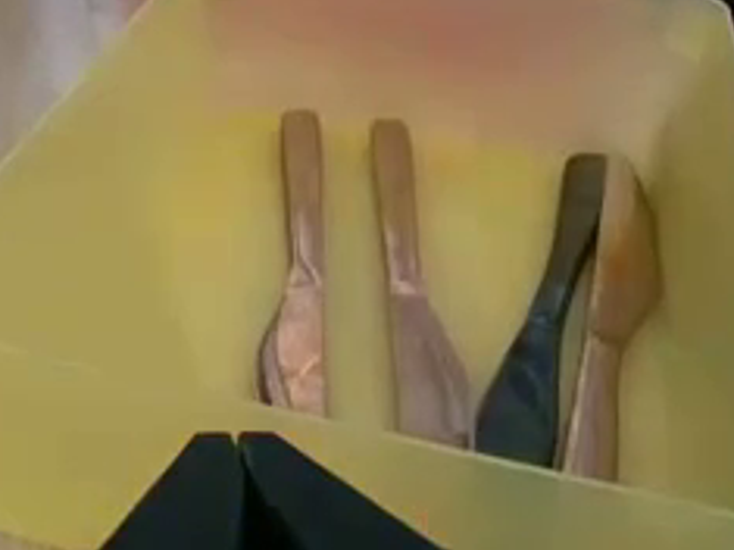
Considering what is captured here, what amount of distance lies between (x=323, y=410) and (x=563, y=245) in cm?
11.8

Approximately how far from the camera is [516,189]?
1.290 feet

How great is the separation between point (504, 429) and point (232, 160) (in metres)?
0.157

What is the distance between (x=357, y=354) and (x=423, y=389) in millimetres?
24

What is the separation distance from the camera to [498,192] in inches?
15.34

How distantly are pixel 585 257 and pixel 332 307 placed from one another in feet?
0.292

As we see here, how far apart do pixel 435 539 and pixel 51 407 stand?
80mm

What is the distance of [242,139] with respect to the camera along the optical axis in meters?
0.398

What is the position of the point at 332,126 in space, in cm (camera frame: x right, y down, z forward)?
(-1.5, -5.9, 41.3)

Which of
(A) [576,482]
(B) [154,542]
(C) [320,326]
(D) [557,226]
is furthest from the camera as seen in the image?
(D) [557,226]

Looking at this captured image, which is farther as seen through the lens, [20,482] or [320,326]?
[320,326]

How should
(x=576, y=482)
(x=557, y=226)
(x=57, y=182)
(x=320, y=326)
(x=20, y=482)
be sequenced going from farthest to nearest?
(x=557, y=226) → (x=320, y=326) → (x=57, y=182) → (x=20, y=482) → (x=576, y=482)

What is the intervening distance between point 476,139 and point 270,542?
34.5 centimetres

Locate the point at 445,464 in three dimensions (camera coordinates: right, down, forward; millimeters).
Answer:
(13, 34, 186)

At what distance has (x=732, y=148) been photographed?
0.319m

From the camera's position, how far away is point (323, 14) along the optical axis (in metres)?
0.399

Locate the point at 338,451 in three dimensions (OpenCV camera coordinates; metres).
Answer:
(-0.006, 0.032, 0.187)

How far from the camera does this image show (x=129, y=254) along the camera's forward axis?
1.067 feet

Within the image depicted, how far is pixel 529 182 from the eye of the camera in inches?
15.69

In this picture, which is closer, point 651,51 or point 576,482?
point 576,482

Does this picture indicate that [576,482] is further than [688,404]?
No

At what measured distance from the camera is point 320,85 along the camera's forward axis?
1.352 ft

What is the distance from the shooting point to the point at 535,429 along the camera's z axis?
28.5 cm
